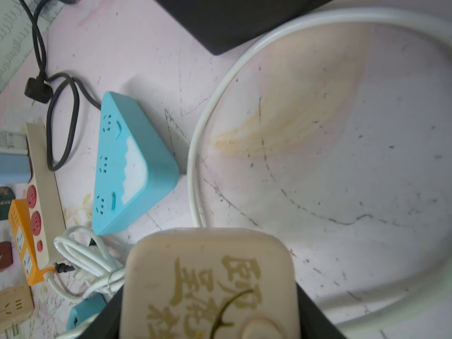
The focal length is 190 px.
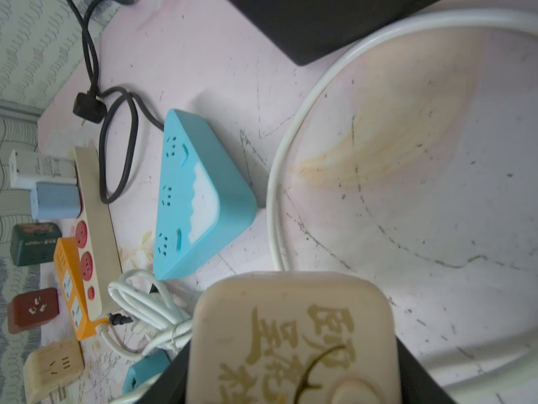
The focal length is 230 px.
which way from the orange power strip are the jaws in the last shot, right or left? right
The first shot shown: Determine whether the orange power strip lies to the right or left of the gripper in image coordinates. left
